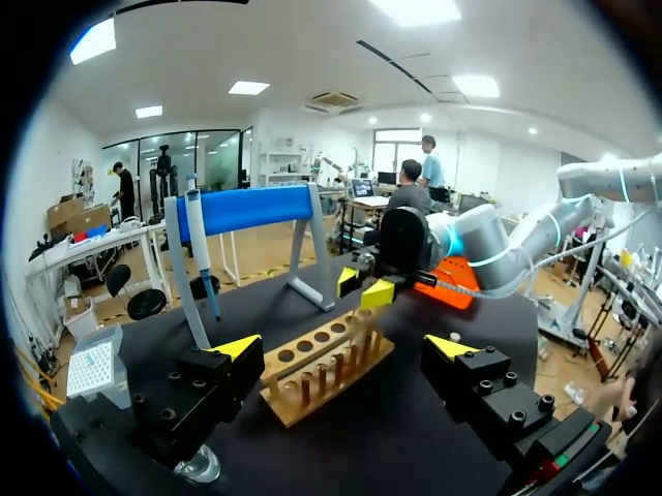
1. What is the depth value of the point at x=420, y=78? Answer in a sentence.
Its depth is about 7.1 ft.
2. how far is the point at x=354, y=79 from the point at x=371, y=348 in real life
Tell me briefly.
Straight line: 11.9 ft.
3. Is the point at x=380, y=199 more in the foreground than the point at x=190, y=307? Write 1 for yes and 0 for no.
0
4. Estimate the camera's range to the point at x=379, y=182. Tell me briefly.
Depth: 19.5 ft.
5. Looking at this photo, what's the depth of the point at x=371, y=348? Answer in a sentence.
I'd estimate 1.2 ft.
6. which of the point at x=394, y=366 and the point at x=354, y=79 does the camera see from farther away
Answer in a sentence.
The more distant is the point at x=354, y=79.
